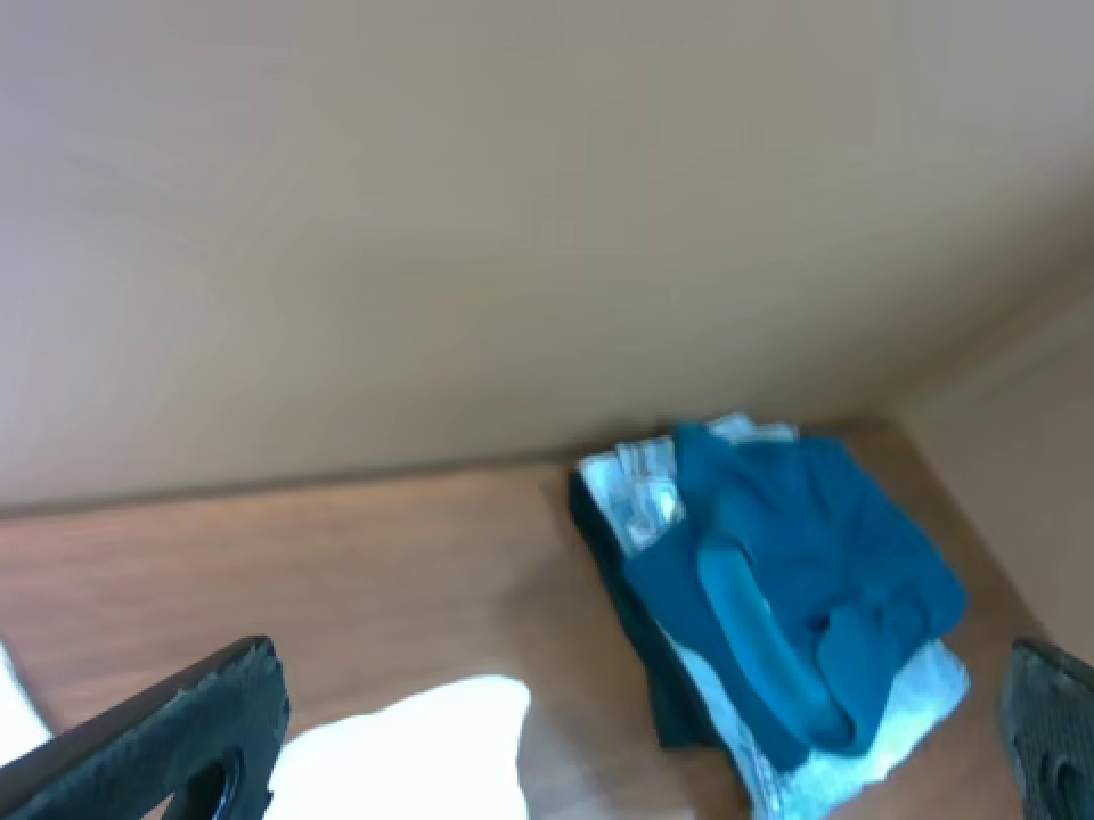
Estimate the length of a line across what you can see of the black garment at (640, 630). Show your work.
Real span ≈ 21.1 cm
Endpoints: (572, 475), (691, 746)
Span in the image = √((691 - 572)² + (746 - 475)²) = 296 px
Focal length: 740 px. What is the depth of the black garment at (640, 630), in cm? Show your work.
Depth = focal length × real span / span in the image = 740 × 21.1 / 296 = 52.8 cm
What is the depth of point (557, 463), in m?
0.591
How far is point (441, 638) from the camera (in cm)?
45.7
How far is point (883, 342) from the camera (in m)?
0.655
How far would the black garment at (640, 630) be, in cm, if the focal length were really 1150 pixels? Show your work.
Depth = focal length × real span / span in the image = 1150 × 21.1 / 296 = 82.0 cm
